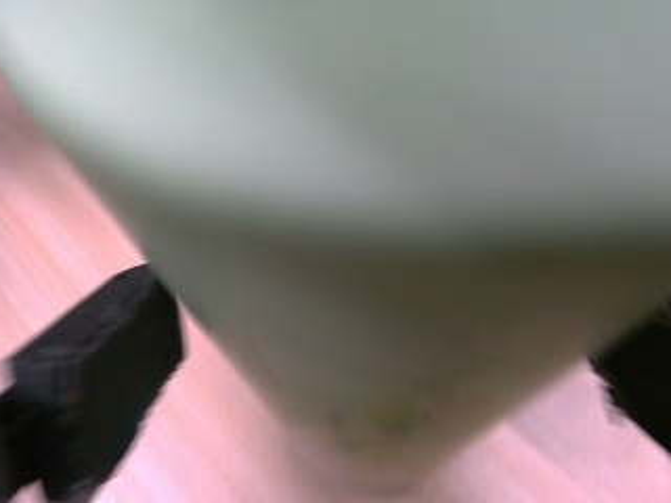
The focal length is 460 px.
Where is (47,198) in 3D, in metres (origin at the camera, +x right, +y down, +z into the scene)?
(-0.166, -0.031, 0.264)

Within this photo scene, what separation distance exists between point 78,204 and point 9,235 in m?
0.04

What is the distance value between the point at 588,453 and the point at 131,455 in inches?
7.20

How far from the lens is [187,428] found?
190 mm

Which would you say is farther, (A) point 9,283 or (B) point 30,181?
(B) point 30,181

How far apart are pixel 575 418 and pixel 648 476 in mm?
31

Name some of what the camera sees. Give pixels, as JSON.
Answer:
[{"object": "bottle", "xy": [393, 210]}]

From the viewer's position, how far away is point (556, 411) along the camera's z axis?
18.6 centimetres

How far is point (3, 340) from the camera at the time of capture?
0.710 feet

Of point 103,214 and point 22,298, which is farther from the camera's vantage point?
point 103,214

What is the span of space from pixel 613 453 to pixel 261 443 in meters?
0.14

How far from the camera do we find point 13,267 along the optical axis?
0.785ft

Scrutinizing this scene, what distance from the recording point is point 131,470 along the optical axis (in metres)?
0.18

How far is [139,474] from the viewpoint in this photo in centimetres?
18.2

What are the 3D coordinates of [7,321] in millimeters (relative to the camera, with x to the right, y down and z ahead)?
(-159, 34, 222)

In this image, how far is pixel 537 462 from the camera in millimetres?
177

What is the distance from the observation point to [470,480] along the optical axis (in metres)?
0.17
